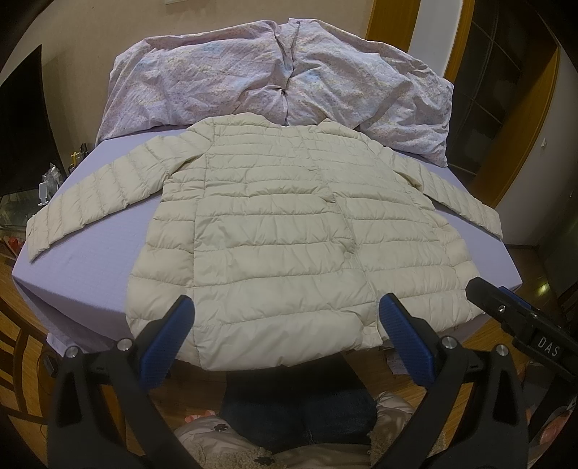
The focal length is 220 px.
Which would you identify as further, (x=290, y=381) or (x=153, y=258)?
(x=290, y=381)

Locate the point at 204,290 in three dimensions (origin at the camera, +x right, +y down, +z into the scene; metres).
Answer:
(-0.091, 0.060, 0.225)

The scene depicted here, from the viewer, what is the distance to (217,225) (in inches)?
10.83

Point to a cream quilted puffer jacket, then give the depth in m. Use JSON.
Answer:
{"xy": [289, 235], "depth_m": 0.280}

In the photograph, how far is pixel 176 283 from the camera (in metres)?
0.222

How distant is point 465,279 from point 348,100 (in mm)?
534

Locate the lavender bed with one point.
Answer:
[90, 260]

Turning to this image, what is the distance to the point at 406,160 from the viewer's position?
532mm

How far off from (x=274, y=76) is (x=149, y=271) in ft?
1.894

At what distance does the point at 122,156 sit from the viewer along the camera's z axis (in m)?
0.369

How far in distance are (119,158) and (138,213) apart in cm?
19.3

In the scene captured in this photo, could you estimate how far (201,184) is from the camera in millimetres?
328

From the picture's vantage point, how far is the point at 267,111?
20.81 inches

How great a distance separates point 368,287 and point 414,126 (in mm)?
615

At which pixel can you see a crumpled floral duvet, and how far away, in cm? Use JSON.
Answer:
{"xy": [282, 83], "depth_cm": 52.9}

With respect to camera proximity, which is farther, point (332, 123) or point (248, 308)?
point (332, 123)

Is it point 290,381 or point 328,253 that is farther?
point 290,381

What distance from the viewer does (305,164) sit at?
1.339 ft

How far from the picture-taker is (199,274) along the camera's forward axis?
0.238 m

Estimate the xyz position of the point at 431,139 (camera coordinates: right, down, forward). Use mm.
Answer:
(477, -320, 578)
